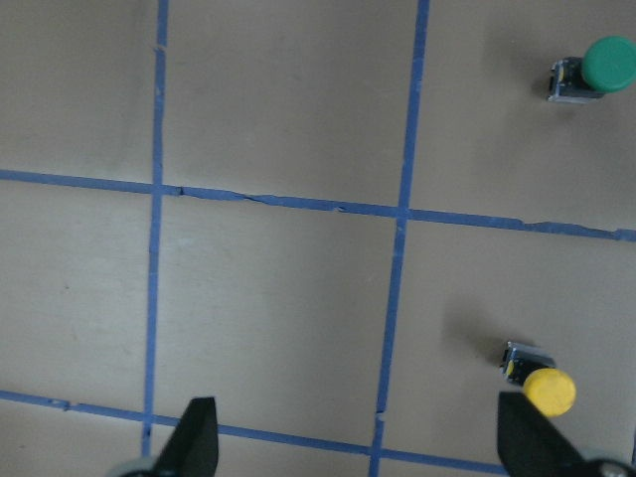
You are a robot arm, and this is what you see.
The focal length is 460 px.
point x=469, y=99 depth from viewpoint: 42.8 cm.
point x=32, y=353 depth value: 51.0 cm.
depth reading for point x=162, y=276: 48.3 cm.
point x=411, y=49 to point x=32, y=353 straight line: 51.1 cm.
